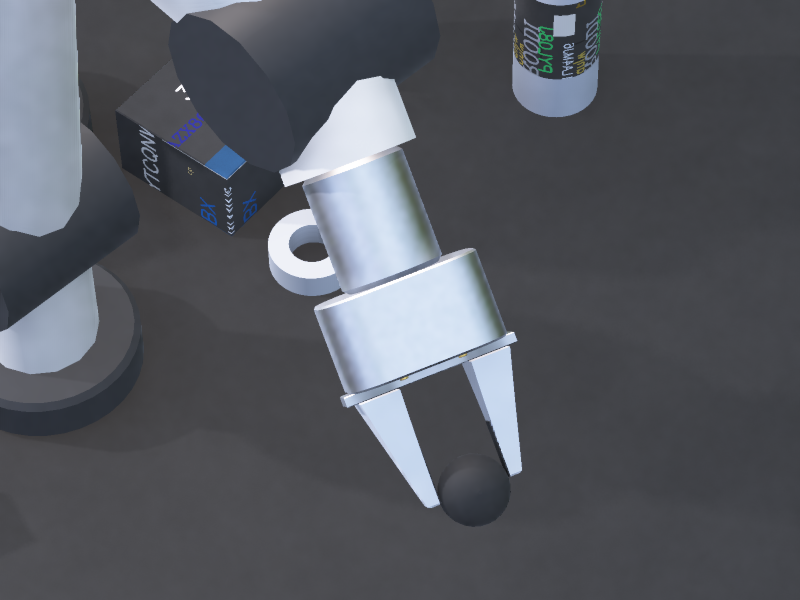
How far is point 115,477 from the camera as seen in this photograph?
6.821 feet

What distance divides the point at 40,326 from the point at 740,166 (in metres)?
0.509

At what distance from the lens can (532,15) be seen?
2.185 m

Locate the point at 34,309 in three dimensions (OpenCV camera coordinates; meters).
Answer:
(-0.230, 0.006, 2.033)

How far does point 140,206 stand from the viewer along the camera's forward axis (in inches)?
87.20

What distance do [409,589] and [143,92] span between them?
40.6 cm

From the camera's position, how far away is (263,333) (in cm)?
214.8

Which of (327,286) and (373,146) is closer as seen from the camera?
(373,146)

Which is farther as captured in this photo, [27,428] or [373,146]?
[27,428]

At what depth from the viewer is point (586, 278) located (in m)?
2.173

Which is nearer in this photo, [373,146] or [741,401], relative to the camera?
[373,146]

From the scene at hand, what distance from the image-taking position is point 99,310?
83.35 inches

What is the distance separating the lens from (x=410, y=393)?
211.7cm

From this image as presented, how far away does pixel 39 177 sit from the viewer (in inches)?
75.74

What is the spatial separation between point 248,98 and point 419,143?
54.9 centimetres

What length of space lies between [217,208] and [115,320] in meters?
0.121

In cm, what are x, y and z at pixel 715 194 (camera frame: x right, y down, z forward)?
(21.6, -7.2, 221.6)

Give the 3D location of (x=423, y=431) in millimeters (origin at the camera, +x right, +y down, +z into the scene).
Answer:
(15, 85, 2098)

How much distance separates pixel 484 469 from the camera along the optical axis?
5.711ft

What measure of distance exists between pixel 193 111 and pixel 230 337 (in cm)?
15.9

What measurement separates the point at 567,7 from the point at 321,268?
0.791 feet
